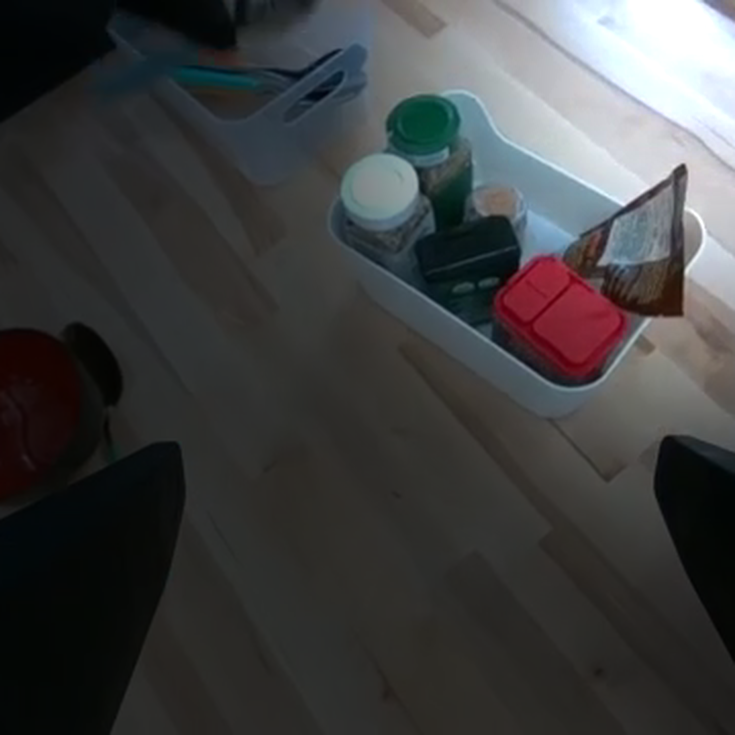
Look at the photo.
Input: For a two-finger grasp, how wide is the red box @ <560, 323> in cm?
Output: About 6.7 centimetres across.
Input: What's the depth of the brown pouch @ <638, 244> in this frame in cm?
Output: Close to 37.5 centimetres.
